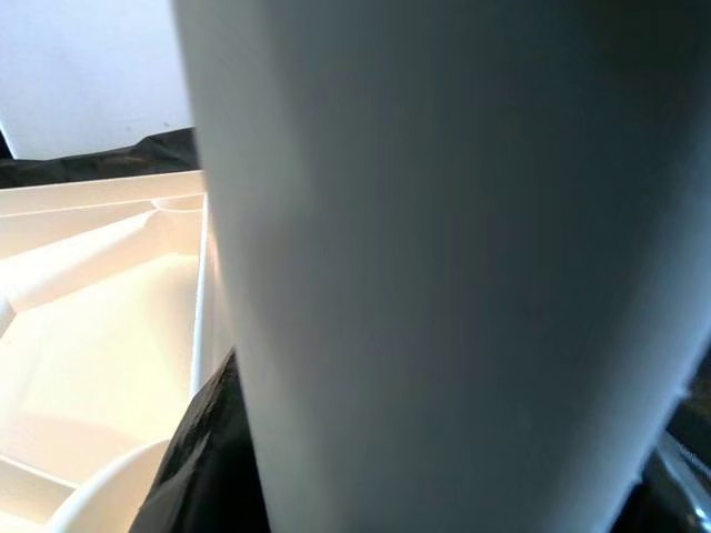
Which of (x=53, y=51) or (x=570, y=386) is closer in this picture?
(x=570, y=386)

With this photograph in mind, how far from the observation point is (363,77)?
4.8cm

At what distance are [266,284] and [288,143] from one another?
0.069ft

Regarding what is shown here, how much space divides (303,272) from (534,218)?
0.028 m

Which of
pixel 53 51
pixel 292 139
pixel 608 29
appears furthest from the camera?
pixel 53 51

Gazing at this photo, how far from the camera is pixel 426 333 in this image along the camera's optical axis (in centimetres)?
4.9

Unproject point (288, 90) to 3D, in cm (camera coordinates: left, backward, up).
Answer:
(1.4, -9.1, 3.4)

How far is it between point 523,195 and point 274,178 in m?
0.037

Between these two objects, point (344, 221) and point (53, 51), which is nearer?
point (344, 221)

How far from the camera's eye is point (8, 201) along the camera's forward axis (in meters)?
0.262

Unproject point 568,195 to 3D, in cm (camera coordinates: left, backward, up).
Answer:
(-2.2, -4.6, 0.7)

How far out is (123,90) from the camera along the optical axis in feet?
1.846

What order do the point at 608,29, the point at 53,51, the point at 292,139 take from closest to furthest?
the point at 608,29 < the point at 292,139 < the point at 53,51

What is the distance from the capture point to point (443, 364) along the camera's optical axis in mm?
50

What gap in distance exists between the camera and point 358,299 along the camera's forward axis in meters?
0.050

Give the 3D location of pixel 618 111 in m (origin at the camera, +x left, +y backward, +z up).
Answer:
(-0.027, -0.045, 0.015)

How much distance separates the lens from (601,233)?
47 mm

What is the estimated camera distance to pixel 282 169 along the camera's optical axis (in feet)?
0.218

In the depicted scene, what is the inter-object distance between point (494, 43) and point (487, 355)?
3.2 cm

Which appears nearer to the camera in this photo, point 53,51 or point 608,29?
point 608,29

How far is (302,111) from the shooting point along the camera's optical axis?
5.9 centimetres
